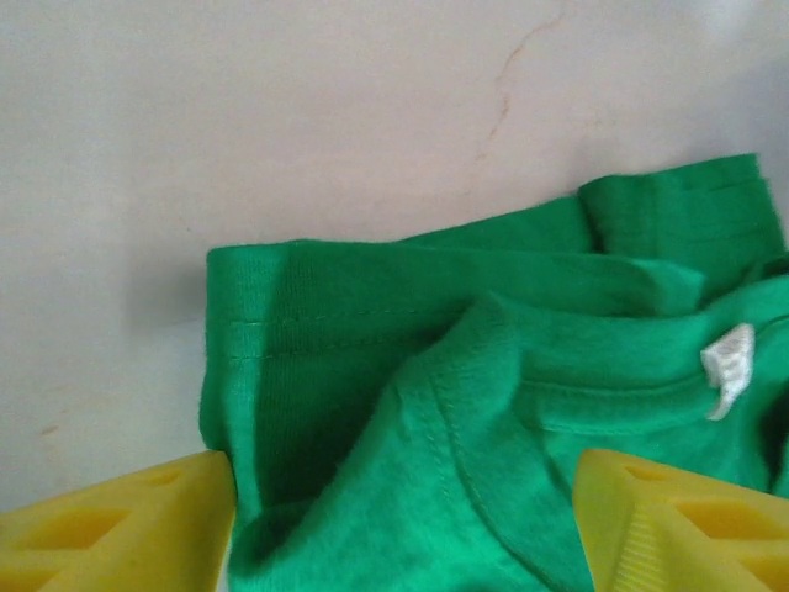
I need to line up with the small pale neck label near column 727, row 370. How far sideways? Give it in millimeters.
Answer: 87 mm to the right
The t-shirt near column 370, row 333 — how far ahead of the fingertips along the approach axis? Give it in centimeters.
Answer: roughly 1.7 cm
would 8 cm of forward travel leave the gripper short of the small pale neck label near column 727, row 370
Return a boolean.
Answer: false
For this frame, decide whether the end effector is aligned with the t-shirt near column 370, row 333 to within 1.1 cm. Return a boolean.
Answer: false
